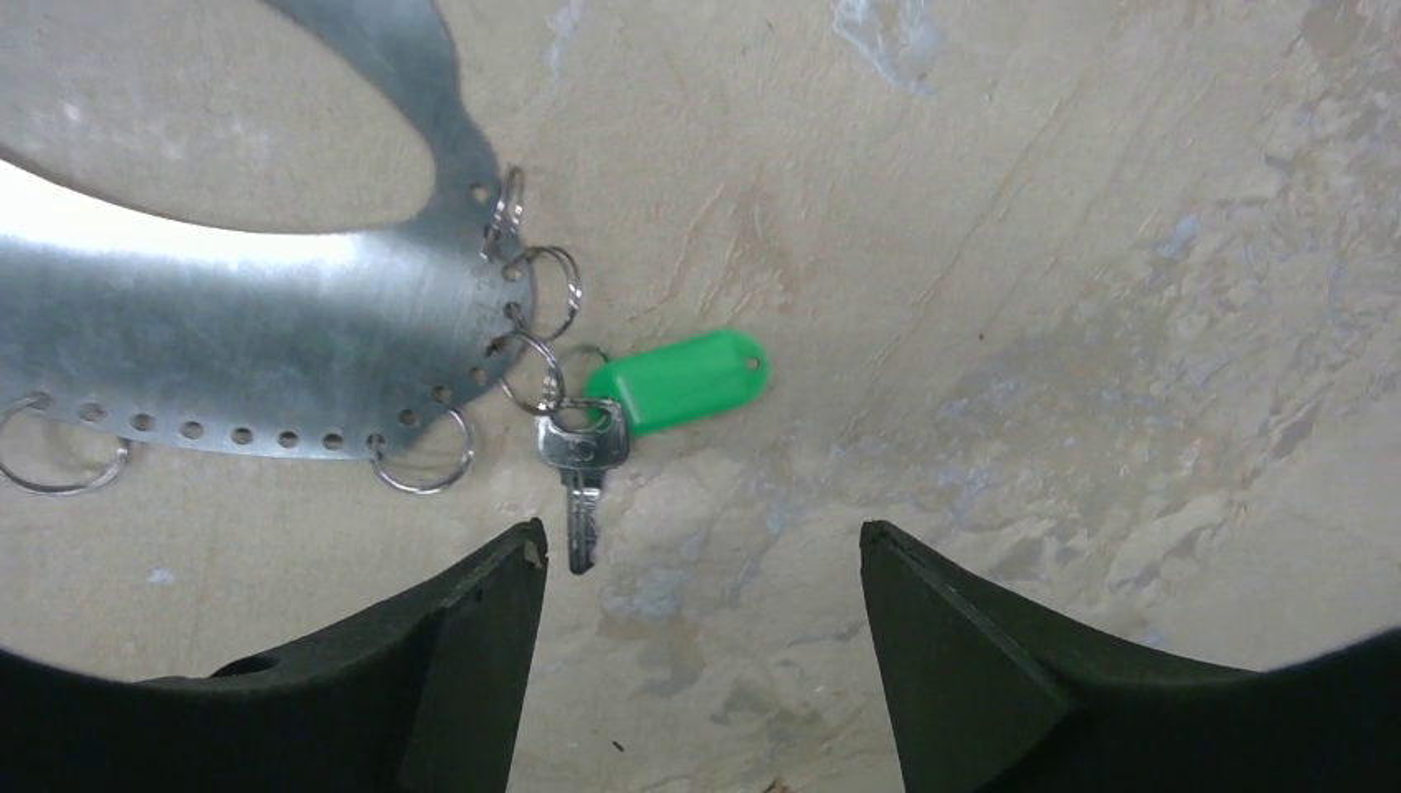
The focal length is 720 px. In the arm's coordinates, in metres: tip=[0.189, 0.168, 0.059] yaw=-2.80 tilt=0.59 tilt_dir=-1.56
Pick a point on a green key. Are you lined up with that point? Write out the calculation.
Green key: at (693, 379)
Spot straight below the gripper: (665, 453)
Gap right in the picture ≈ 0.005 m
Gap up in the picture ≈ 0.024 m
Picture right, in the arm's axes = (cos(yaw), sin(yaw)) = (cos(-2.80), sin(-2.80)) = (-0.942, -0.335)
Picture up, in the arm's axes = (-sin(yaw), cos(yaw)) = (0.335, -0.942)
Move = gap right × picture right + gap up × picture up = 0.005 × (-0.942, -0.335) + 0.024 × (0.335, -0.942) = (0.003, -0.024) m
Target = tip + move = (0.189, 0.168) + (0.003, -0.024) = (0.192, 0.144) m
Distance to move = √(0.003² + (-0.024)²) = 0.024 m
Lined up (within 0.02 m)? 0.024 ≥ 0.02, so no
